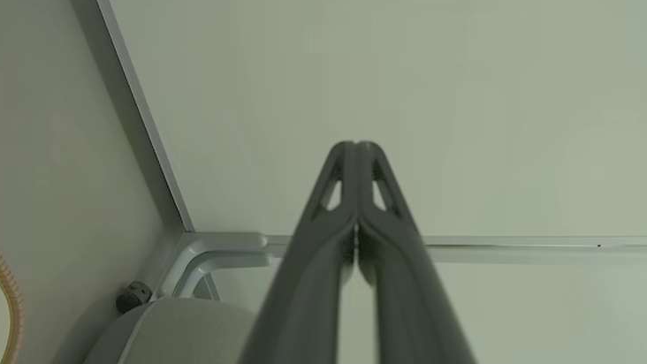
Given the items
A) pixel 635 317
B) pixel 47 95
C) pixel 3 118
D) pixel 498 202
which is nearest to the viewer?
pixel 3 118

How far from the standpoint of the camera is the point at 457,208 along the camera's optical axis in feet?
2.77

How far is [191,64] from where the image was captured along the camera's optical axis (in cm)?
70.0

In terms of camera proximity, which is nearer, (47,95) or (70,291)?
(47,95)

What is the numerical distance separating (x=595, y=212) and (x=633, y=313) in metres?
0.36

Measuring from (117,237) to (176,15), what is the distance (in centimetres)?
43.4

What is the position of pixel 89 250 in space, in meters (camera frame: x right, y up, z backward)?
(-0.393, -0.114, -0.761)

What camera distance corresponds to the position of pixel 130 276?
2.910 ft

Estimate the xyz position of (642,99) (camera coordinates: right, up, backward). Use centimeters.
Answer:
(49.2, 12.6, -62.7)

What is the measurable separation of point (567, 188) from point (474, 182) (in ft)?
0.55

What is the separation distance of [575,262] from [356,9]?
2.300ft

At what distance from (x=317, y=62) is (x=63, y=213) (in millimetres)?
462

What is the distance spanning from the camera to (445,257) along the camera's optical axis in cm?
94.1

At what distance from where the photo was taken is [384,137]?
74.7cm

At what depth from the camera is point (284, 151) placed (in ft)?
2.62

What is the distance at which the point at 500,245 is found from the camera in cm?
90.0

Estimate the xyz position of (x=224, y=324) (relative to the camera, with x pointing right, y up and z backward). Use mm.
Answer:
(-152, -222, -715)

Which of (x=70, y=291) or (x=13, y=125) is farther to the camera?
(x=70, y=291)

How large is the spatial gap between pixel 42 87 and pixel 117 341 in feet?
1.31

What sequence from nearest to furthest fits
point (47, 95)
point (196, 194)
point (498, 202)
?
1. point (47, 95)
2. point (498, 202)
3. point (196, 194)

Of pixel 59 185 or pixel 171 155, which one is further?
pixel 171 155

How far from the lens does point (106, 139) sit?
78.7 centimetres

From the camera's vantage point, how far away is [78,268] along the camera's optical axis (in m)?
0.73
